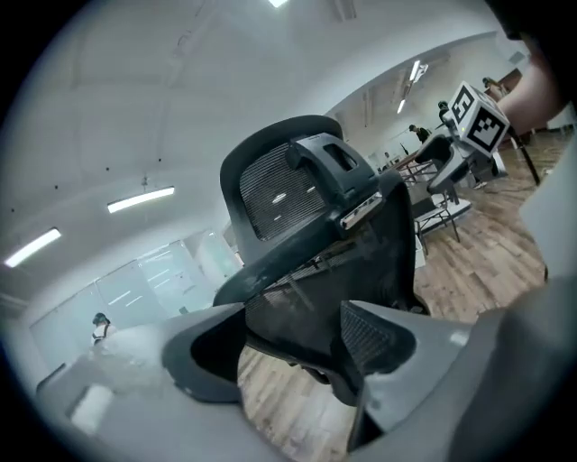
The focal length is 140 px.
Depth to the chair @ (315, 235), please. Give it in cm. Round it. Write numbers in words. If something is missing from the image, reply "can't see it".
Answer:
Seventeen centimetres.
Going by depth from the camera, is the point at (354, 222) the nearer one relative to the point at (187, 278)?
Answer:
Yes.
